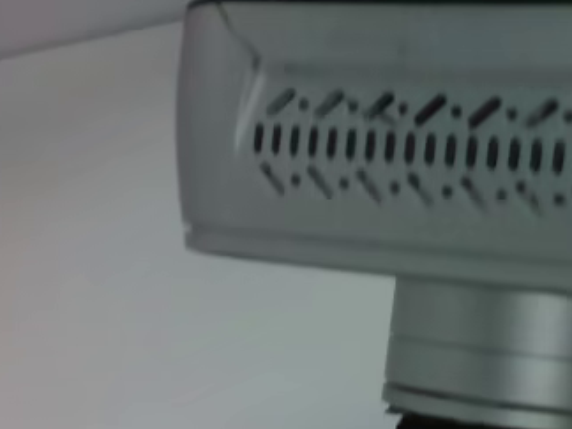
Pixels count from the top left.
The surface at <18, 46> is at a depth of 84.2 cm.
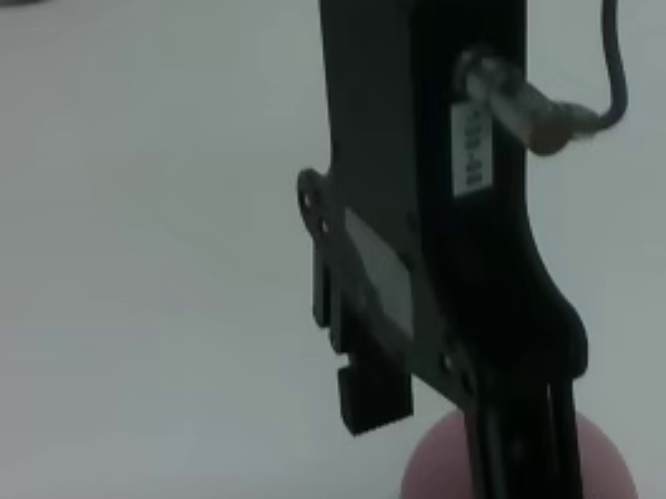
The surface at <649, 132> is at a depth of 56.8 cm.
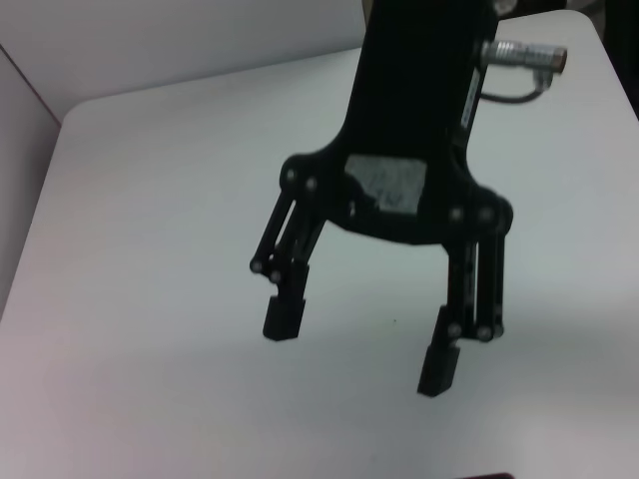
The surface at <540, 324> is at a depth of 51.3 cm.
